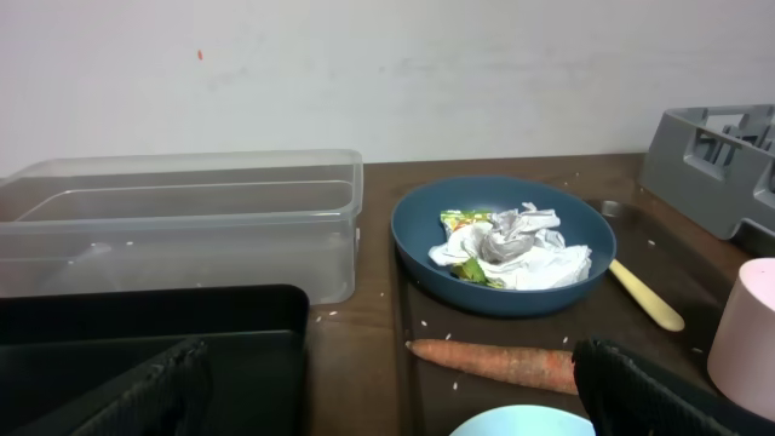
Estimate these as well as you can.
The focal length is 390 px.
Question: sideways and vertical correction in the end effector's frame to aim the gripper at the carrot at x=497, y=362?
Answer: Right by 7.3 cm, down by 13.3 cm.

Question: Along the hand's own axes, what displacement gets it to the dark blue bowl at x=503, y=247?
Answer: Right by 9.7 cm, down by 9.9 cm, forward by 22.3 cm.

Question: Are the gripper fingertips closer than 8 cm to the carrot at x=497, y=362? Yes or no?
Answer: No.

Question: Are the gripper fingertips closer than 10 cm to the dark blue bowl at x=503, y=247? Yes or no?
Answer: No.

